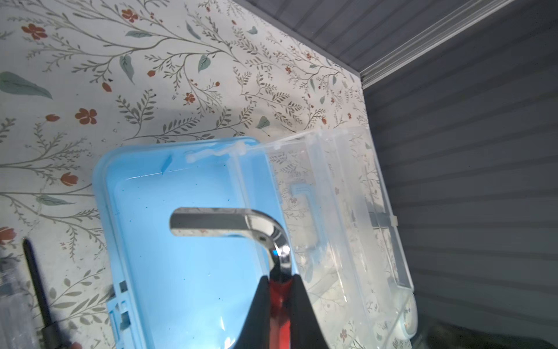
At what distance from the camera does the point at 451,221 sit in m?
0.488

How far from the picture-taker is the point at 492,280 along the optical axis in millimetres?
432

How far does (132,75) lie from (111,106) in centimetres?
4.4

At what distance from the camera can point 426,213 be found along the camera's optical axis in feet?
1.737

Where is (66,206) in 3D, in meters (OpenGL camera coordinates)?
(-0.191, -0.027, -0.176)

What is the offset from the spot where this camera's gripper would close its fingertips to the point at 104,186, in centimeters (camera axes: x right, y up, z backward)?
(-12.5, 4.3, -4.6)

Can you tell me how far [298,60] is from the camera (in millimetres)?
428

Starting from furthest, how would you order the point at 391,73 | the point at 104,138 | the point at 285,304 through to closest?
the point at 391,73
the point at 104,138
the point at 285,304

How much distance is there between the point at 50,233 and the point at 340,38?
2.048 ft

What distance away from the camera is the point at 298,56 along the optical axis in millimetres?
433

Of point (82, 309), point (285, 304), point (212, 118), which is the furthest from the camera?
point (212, 118)

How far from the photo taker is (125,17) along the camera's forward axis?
9.22 inches

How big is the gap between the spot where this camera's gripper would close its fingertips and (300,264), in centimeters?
25.1

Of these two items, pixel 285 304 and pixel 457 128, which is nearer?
pixel 285 304

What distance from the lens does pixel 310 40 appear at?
50.7cm

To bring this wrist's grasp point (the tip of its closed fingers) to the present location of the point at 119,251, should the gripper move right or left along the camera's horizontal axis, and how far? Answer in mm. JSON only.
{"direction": "left", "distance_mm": 113}

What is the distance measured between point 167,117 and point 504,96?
2.148 feet

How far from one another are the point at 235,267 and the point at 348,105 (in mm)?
464

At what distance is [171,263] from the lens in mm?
213

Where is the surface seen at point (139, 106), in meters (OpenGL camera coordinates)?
(-0.161, 0.073, -0.226)

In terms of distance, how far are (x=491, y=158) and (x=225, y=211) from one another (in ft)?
2.003

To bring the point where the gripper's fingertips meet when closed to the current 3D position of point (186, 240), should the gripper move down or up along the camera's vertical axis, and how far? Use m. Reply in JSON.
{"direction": "down", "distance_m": 0.020}

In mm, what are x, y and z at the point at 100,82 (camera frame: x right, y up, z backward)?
(-190, 91, -207)

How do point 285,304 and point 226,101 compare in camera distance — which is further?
point 226,101

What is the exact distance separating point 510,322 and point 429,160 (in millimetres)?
358

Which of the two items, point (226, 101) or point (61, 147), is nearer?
point (61, 147)

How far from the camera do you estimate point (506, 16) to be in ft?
1.379
